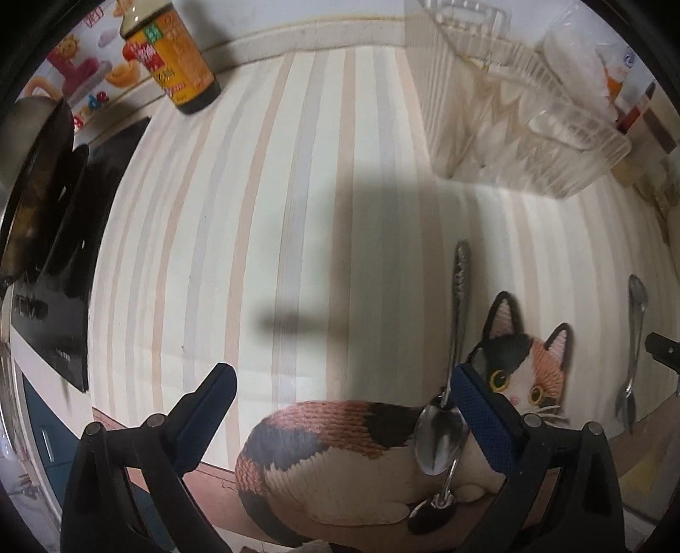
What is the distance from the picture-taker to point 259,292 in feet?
0.56

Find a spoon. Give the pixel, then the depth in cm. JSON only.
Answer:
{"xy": [442, 426], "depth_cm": 13.7}

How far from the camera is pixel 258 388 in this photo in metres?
0.16

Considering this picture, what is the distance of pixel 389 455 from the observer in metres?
0.14

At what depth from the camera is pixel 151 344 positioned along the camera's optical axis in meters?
0.17

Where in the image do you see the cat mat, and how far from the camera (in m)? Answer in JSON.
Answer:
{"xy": [340, 460], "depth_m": 0.141}

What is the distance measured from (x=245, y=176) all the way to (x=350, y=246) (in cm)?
10.8

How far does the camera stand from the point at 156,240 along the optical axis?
0.624 feet

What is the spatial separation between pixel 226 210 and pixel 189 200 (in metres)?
0.05

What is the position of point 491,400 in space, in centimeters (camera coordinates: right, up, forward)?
(4.9, -3.9, 7.0)

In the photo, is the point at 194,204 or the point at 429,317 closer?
the point at 429,317

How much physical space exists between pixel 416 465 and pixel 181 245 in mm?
241

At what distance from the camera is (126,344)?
0.17m

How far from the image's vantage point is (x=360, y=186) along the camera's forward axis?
17.9 cm

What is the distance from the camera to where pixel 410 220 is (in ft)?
0.56

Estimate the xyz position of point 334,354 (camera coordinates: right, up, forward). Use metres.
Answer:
(-0.005, -0.044, 0.158)

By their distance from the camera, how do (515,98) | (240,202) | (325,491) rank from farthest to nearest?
(240,202)
(325,491)
(515,98)

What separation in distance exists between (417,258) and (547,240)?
11.4 cm

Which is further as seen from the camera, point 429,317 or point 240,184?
point 240,184
